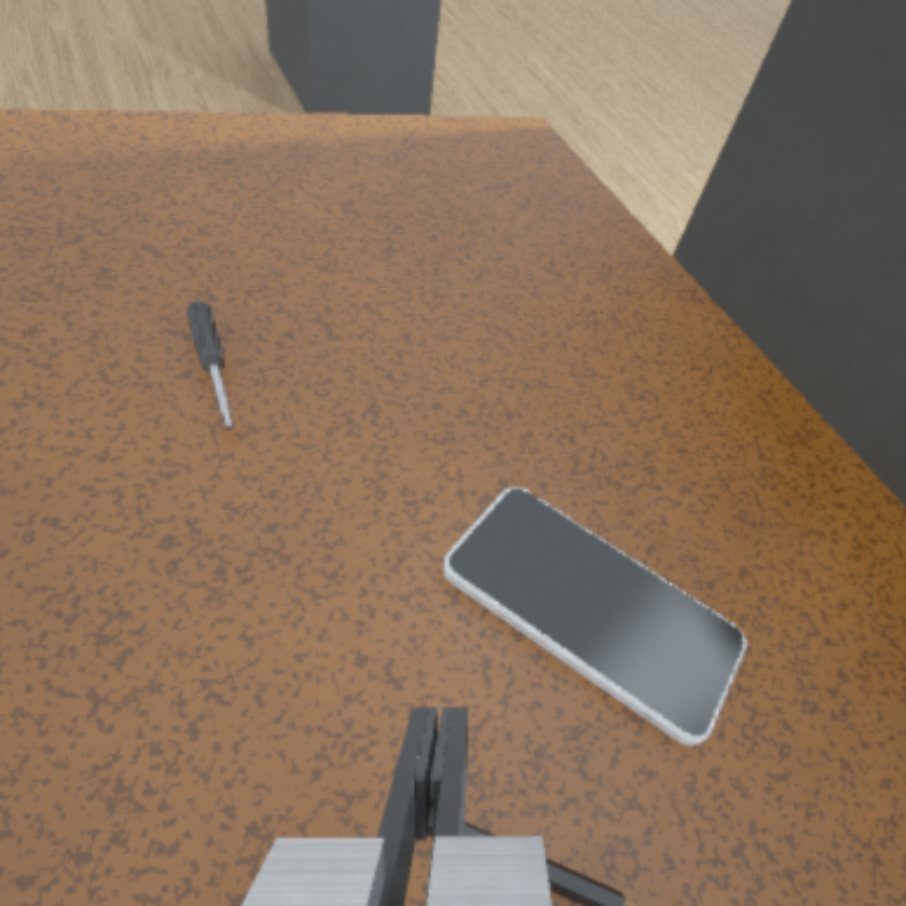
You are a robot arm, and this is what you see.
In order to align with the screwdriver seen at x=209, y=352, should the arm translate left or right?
left
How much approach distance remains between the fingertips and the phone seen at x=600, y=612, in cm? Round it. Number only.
15
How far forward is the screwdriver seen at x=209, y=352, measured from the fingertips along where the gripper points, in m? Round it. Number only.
0.22
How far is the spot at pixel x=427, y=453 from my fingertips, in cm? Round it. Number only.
22
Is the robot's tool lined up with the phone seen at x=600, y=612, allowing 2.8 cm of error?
No
